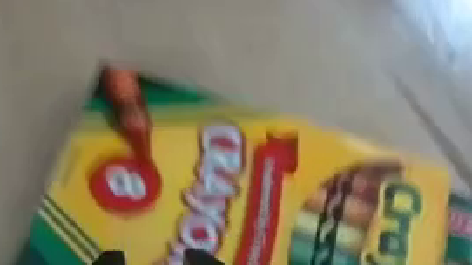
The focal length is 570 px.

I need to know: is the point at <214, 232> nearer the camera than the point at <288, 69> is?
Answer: Yes.
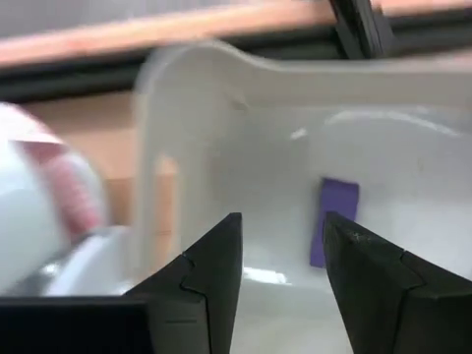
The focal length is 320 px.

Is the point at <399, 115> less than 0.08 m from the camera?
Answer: No.
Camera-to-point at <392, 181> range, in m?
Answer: 0.17
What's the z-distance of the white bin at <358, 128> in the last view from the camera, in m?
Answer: 0.17
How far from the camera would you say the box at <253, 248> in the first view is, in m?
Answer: 0.13
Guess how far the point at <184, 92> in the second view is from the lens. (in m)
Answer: 0.13
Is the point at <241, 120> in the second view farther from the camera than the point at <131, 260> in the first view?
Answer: Yes.
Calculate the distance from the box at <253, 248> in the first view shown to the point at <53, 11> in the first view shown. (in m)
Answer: 0.10
